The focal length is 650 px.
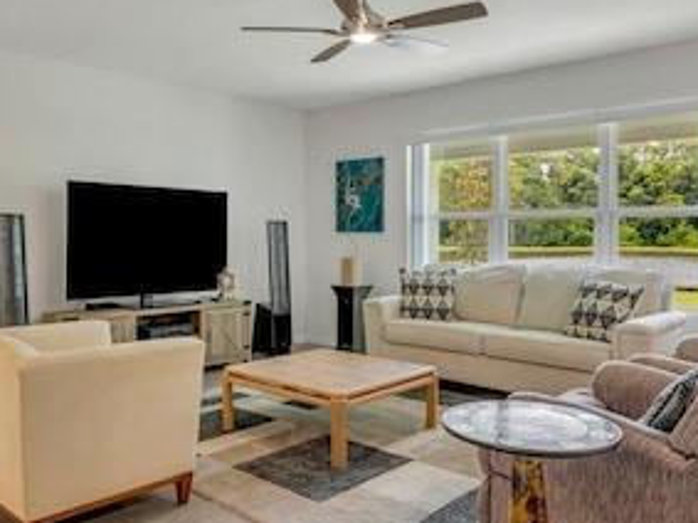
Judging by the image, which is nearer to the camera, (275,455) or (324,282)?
(275,455)

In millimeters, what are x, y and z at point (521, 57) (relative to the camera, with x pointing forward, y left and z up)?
(5207, -1322, 1604)

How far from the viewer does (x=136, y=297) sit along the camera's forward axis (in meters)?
5.46

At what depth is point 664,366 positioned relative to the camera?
3048 millimetres

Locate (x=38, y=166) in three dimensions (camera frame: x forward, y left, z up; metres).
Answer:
(4.91, 2.46, 0.75)

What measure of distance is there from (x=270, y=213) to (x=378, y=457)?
376cm

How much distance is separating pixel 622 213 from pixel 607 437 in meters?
3.81

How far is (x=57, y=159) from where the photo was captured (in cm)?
502

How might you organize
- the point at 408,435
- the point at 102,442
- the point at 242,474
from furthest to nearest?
1. the point at 408,435
2. the point at 242,474
3. the point at 102,442

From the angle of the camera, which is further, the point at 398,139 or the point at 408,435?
the point at 398,139

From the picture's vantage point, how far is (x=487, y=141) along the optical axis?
20.1 ft

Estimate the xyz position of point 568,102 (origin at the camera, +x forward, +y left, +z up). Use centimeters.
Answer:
(547, -176, 131)

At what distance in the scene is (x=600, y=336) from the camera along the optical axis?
4.58m

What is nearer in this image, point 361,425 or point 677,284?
point 361,425

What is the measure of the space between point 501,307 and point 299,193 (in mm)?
2869

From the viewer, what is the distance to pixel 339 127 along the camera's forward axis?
7007 millimetres

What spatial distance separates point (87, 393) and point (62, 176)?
3130 millimetres

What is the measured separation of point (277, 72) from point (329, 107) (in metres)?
1.61

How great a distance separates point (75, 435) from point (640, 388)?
7.19 feet

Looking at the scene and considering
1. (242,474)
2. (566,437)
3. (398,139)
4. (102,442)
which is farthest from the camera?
(398,139)

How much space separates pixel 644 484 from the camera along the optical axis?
83.9 inches

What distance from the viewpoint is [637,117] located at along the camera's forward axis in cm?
520

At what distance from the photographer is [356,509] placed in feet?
9.68
